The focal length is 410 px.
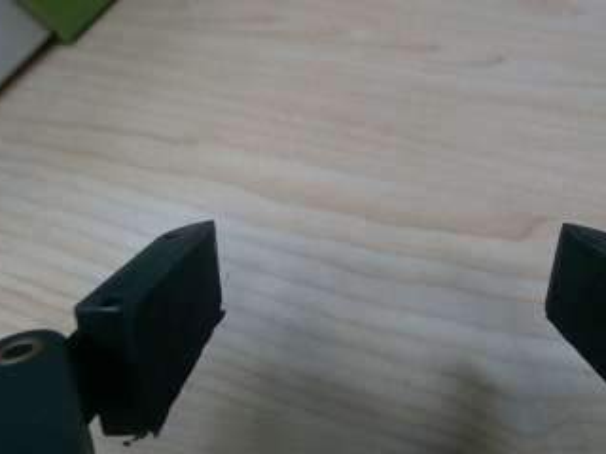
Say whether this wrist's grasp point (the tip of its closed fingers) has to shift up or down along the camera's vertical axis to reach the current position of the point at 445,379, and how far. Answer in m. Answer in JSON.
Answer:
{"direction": "down", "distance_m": 0.036}

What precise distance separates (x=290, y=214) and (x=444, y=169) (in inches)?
2.41

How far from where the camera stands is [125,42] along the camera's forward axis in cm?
20.3

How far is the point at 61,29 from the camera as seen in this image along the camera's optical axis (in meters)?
0.193

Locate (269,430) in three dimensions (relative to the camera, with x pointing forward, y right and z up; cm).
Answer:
(10.5, -0.8, -5.2)

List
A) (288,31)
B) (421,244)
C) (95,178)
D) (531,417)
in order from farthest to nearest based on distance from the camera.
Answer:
(288,31) > (95,178) > (421,244) > (531,417)

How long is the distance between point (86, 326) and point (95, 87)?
15.4 cm

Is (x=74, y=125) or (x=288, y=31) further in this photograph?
(x=288, y=31)

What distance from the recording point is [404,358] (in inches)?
4.47

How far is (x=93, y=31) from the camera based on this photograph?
0.685 ft

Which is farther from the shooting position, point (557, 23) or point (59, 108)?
point (557, 23)

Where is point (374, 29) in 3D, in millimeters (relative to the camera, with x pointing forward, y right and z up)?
(208, 37, 102)

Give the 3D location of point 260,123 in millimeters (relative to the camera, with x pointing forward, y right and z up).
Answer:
(169, -17, 42)

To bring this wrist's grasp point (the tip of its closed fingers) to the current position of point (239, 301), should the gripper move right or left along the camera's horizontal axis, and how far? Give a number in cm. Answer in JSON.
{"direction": "left", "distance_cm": 3.8}

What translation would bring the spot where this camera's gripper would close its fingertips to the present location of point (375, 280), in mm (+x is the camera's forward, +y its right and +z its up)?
(17, 3, -10)

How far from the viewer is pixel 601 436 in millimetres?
100

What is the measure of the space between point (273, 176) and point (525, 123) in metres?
0.109

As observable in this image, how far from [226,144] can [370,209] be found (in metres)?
0.062

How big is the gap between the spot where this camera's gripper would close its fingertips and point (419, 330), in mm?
29

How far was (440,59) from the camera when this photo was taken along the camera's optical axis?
7.59 inches

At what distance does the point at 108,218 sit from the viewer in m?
0.144

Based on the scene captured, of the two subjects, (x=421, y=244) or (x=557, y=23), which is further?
(x=557, y=23)

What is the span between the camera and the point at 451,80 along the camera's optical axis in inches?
7.22

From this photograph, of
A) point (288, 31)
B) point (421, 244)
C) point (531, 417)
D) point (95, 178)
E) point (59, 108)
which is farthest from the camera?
point (288, 31)

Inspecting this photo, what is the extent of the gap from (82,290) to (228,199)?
52 millimetres

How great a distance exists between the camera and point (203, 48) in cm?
20.0

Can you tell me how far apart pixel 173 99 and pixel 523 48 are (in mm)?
171
